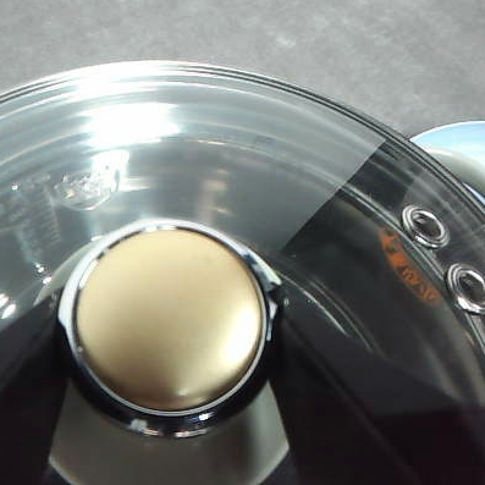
Q: Tell me how wide the round knob at x=171, y=308 is. [cm] A rough figure will do.
A: about 4 cm
Q: how far is it the round knob at x=171, y=308 to the lid at x=198, y=200
[cm] A rough figure will do.
A: about 9 cm
Q: How far back from the lens is the round knob at x=171, y=308? [cm] A rough figure will do.
A: about 12 cm
